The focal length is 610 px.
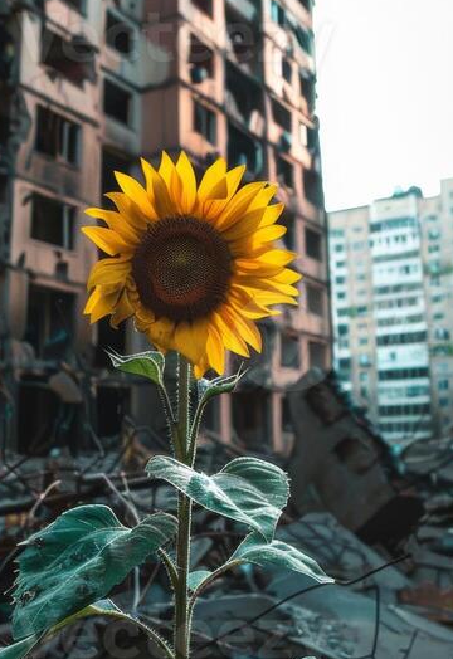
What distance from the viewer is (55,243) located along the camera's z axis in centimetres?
1951

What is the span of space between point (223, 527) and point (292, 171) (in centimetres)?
2841

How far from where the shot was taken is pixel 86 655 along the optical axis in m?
2.88

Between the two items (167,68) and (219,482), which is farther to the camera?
(167,68)

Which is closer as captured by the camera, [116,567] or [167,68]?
[116,567]

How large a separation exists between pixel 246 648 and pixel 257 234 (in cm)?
174

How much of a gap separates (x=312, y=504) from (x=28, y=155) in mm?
15319

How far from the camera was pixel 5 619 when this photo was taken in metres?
3.27

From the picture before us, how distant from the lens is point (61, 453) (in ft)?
47.3

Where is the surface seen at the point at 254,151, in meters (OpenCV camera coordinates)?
(1.24, -8.26, 28.80)

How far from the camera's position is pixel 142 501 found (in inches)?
257

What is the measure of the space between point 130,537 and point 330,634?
215 cm

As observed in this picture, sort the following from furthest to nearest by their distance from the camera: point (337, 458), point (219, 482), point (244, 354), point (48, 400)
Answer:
point (48, 400), point (337, 458), point (244, 354), point (219, 482)

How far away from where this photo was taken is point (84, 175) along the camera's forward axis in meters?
20.2

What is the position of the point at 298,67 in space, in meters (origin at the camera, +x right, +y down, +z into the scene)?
(3.74, -13.89, 33.17)

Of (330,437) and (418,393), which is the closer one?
(330,437)

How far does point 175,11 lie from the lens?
23913mm

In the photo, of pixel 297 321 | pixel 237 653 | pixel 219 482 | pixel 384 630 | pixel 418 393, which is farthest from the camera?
pixel 418 393

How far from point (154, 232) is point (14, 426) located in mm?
15969

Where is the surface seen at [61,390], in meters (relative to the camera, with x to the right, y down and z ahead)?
(-3.34, 1.23, 11.90)

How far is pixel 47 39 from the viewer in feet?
65.0

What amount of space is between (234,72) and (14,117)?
41.5 ft

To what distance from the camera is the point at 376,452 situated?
20.8 feet
